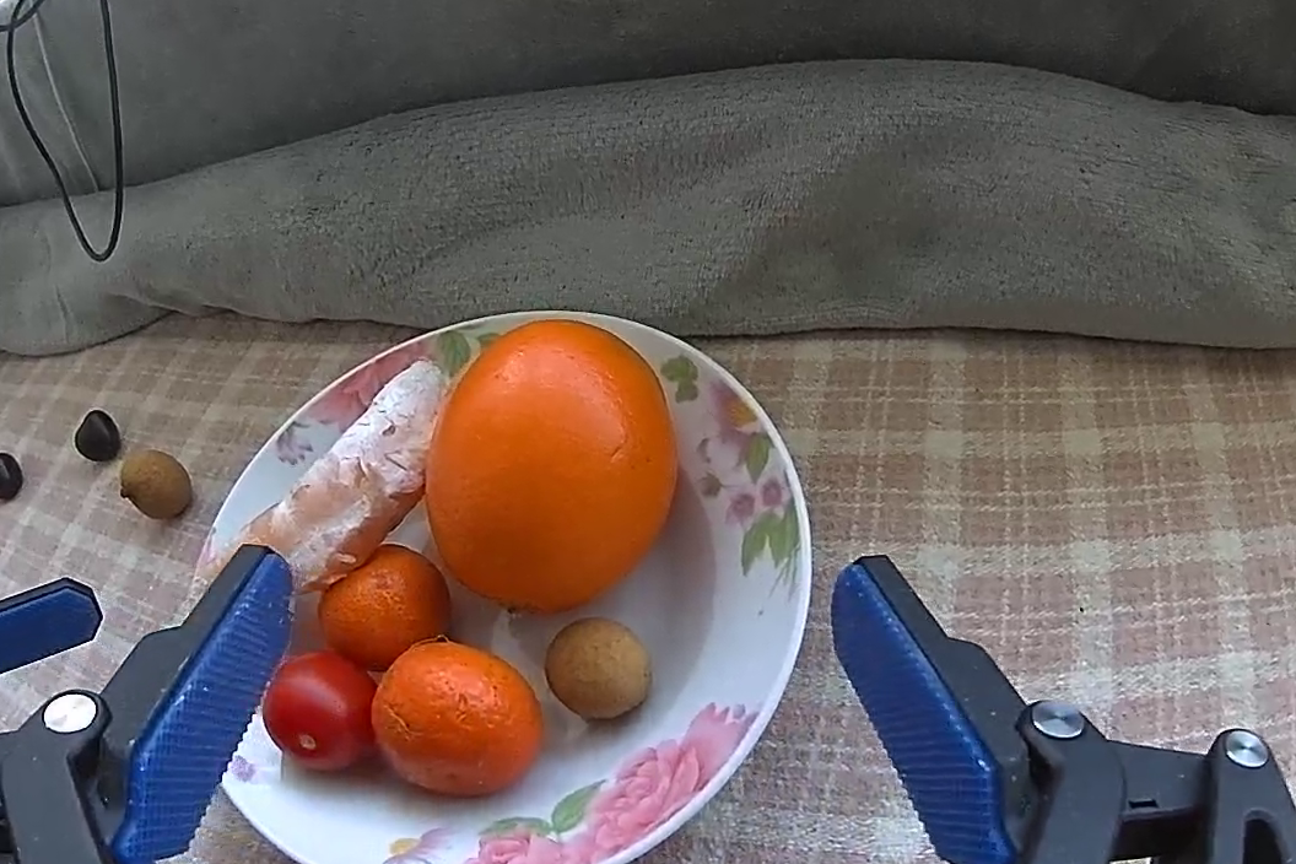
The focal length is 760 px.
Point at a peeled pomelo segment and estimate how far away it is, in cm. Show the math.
Pixel: (370, 490)
Opposite edges: (309, 465), (378, 543)
Size in pixels = √((378 − 309)² + (543 − 465)²) = 104 px
Real size ≈ 2.8 cm
Depth = focal length × real size ÷ size in pixels = 760 × 2.8 ÷ 104 = 20.5 cm
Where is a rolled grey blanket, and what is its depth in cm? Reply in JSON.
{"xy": [676, 195], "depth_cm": 25.0}
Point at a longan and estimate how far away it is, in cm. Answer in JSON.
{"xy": [599, 668], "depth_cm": 16.8}
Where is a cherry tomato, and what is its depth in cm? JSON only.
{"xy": [320, 711], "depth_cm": 16.3}
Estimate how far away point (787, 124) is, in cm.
22.3
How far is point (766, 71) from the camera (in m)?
0.23
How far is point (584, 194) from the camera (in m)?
0.26
